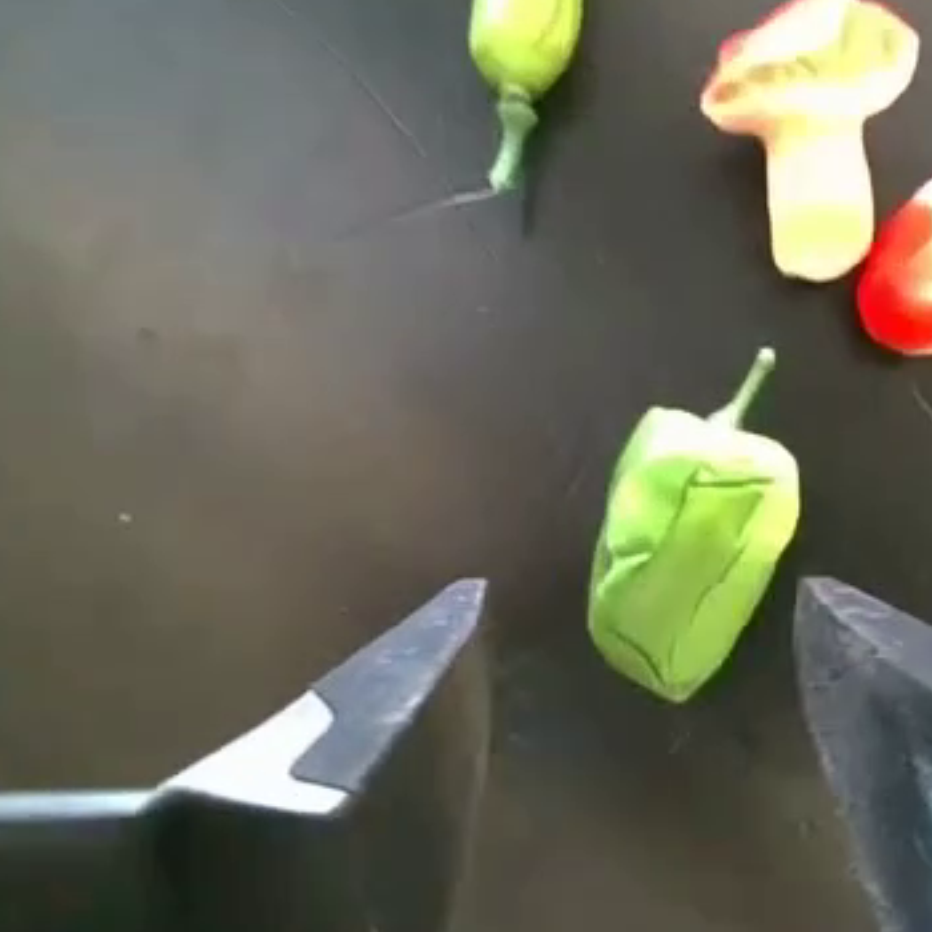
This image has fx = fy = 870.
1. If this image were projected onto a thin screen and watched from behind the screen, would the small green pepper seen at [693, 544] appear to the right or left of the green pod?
left
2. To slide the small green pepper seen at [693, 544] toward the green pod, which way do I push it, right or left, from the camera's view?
left
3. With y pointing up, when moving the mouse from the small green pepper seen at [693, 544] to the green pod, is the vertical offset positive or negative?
positive
